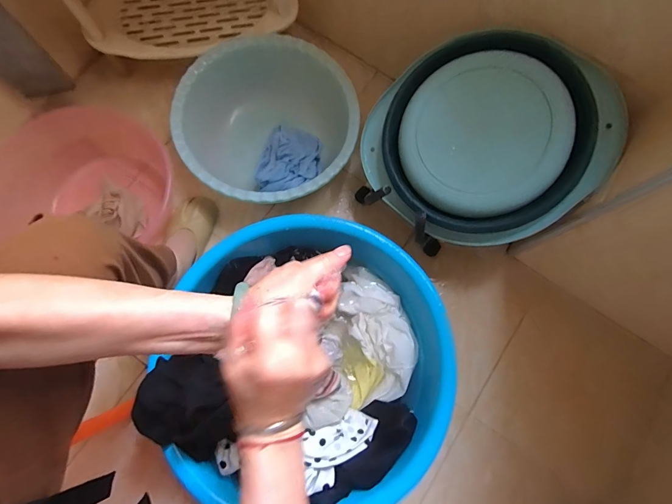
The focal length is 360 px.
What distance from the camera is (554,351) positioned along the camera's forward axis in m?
0.728

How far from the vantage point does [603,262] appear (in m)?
0.696

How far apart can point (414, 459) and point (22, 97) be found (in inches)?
41.46

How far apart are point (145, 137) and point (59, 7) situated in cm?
28.3

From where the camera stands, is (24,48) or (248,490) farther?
(24,48)

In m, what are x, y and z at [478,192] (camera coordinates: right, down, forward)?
(0.240, -0.101, 0.611)

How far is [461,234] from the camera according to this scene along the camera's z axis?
25.29 inches

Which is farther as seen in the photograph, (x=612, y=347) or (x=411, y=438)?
(x=612, y=347)

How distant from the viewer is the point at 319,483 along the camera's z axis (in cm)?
55.3

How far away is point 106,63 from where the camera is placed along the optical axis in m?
0.890

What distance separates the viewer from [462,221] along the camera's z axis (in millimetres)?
632

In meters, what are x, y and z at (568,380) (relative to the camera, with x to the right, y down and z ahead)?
(0.457, 0.254, 0.711)

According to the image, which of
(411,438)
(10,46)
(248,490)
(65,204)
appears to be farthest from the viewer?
(65,204)

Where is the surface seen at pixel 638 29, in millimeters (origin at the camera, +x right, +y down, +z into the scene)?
(478, -352, 571)

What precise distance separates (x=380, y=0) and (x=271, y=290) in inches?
31.63

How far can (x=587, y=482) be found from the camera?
68.6 cm

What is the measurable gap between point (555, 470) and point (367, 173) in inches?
26.86

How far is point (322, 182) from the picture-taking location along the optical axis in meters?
0.710

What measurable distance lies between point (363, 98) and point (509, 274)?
558 mm

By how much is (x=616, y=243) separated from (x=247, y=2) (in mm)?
937

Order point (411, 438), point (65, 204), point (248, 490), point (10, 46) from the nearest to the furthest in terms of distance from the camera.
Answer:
point (248, 490)
point (411, 438)
point (10, 46)
point (65, 204)

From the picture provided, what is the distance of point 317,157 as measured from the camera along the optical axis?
82.7 cm

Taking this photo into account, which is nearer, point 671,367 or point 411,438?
point 411,438
